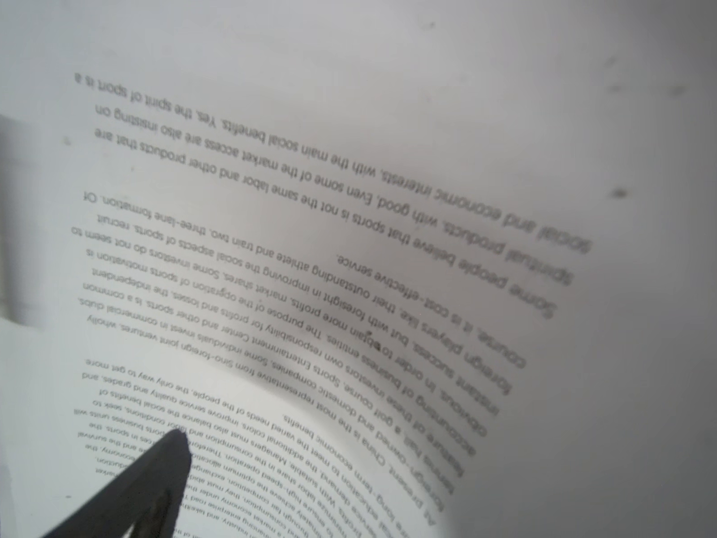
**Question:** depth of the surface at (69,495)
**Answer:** 13.7 centimeters from the camera.

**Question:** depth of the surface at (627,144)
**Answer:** 8.0 centimeters from the camera.

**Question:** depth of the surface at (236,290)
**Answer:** 10.1 centimeters from the camera.

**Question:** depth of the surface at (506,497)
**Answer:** 8.7 centimeters from the camera.

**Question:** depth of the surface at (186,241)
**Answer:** 9.6 centimeters from the camera.

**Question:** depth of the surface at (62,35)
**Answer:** 7.8 centimeters from the camera.

